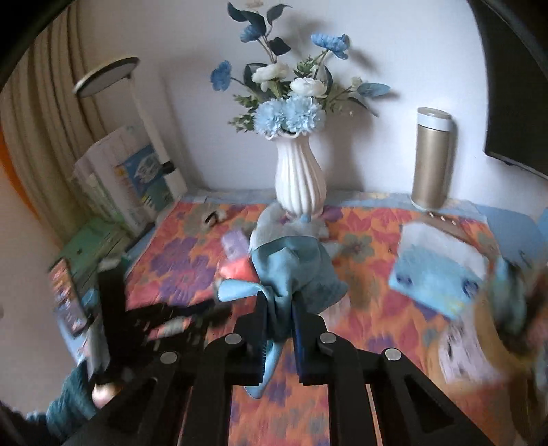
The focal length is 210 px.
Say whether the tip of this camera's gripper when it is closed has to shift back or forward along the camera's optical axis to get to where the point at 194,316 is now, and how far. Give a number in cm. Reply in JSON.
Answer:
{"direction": "forward", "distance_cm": 9.7}

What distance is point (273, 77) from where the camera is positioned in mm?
246

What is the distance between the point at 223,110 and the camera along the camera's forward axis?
0.40 metres

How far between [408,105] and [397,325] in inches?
14.58

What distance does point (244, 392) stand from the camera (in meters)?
0.20

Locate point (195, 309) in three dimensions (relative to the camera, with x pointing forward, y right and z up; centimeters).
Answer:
(23.4, -9.8, -7.9)

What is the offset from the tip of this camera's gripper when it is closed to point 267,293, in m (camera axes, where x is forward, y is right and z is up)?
(-0.015, -0.006, 0.009)

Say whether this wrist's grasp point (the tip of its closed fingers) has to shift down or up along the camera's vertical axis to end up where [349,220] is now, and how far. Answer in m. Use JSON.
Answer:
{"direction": "up", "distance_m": 0.078}

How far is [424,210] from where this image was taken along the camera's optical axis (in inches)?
13.22

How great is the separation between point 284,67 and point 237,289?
1.035 ft

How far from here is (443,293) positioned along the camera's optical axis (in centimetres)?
18.1

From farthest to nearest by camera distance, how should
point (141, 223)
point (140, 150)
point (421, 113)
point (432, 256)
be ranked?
point (141, 223), point (140, 150), point (421, 113), point (432, 256)

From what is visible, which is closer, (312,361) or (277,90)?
(312,361)

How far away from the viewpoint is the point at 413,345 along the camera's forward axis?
0.19 meters

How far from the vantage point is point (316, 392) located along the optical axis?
0.18 metres

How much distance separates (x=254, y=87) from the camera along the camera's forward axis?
1.000 feet

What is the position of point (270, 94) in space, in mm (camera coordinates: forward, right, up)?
(284, -10, 244)

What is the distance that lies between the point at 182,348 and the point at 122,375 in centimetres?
6.6

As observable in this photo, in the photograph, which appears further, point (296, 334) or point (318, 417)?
point (318, 417)

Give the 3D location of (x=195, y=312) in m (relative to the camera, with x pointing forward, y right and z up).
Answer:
(0.231, -0.097, -0.082)

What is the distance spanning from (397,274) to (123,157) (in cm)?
65.2

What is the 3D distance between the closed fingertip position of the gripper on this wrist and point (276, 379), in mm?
136

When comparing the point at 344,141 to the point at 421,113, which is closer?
the point at 421,113

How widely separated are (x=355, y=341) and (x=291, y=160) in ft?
0.90

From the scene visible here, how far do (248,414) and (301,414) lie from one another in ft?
0.19

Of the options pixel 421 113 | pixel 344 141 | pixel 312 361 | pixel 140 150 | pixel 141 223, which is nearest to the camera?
pixel 312 361

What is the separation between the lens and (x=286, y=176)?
0.34 m
